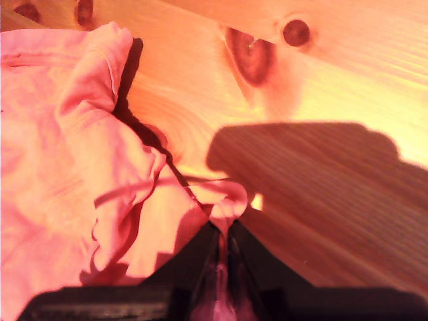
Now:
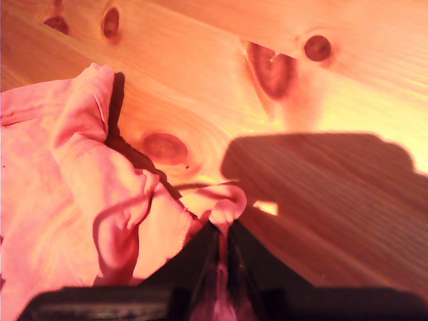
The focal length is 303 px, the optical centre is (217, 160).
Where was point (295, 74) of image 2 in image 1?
[275, 60]
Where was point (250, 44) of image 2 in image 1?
[228, 29]
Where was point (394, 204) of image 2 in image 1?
[374, 189]
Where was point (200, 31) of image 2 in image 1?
[178, 17]
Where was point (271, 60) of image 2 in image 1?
[250, 46]
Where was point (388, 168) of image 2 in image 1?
[368, 152]
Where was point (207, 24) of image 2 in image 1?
[184, 9]
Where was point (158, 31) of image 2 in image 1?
[133, 18]
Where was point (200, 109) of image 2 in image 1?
[179, 97]
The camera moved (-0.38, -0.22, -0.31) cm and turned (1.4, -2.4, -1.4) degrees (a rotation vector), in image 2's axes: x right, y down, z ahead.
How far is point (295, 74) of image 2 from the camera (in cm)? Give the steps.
In image 1: (275, 60)
Lens distortion: small
Corrected for the turn = (275, 60) rotated by (-1.4, 2.4, 1.4) degrees = (290, 69)
Disparity in x = 290 - 295 = -5 px, too small to triangulate
Depth by eye ≈ 17.0 cm
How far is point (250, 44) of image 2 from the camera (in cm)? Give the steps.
In image 1: (228, 29)
Lens distortion: small
Corrected for the turn = (228, 29) rotated by (-1.4, 2.4, 1.4) degrees = (244, 38)
Disparity in x = 244 - 250 = -6 px, too small to triangulate
Depth by eye ≈ 18.4 cm
